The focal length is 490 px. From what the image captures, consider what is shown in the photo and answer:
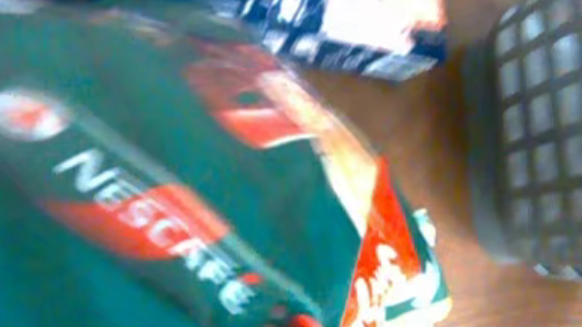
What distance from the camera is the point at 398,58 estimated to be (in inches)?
12.99

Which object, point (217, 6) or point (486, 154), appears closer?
point (217, 6)

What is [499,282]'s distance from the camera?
41.0 cm

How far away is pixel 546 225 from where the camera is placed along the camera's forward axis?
341mm

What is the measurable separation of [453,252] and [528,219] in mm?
62

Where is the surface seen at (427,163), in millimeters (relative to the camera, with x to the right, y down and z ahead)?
(108, 0, 389)

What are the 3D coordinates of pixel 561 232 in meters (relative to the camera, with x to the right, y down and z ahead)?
(0.185, 0.048, 0.332)

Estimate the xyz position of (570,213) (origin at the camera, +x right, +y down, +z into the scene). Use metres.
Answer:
(0.186, 0.033, 0.324)

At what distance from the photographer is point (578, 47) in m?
0.333

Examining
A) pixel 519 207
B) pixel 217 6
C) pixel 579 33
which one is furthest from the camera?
pixel 519 207

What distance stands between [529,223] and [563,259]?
33 mm

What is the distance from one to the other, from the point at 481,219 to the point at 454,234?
0.029 metres

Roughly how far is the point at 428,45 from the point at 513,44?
0.095m

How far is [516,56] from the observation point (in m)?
0.380

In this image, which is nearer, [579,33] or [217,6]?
[217,6]

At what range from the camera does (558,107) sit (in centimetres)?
34.2

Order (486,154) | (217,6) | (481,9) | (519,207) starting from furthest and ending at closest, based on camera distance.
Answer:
(481,9), (486,154), (519,207), (217,6)

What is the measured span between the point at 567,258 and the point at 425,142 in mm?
131

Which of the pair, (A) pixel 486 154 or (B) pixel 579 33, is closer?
(B) pixel 579 33

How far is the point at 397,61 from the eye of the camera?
13.21 inches

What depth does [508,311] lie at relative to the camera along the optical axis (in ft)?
1.342

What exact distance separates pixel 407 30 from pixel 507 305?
25.0 centimetres

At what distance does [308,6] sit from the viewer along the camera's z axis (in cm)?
27.7
